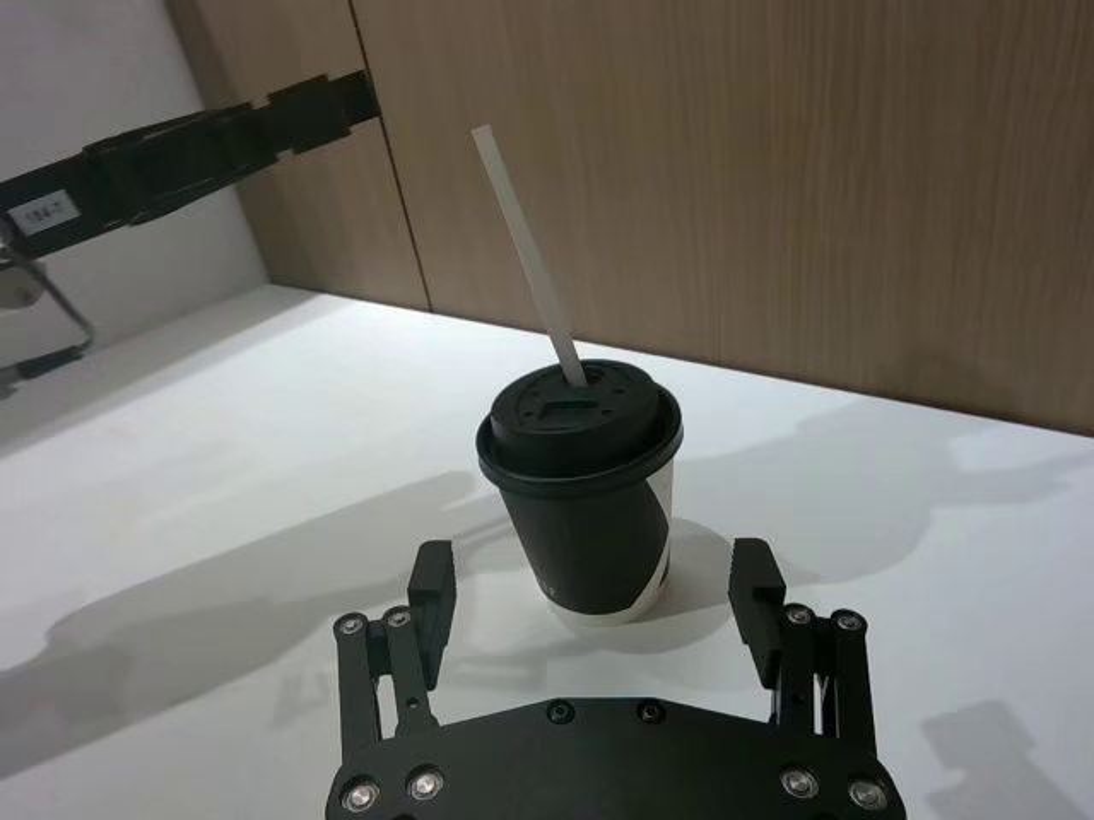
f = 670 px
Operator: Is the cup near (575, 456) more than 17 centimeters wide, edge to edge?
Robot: no
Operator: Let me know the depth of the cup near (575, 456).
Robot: 26.0 centimeters
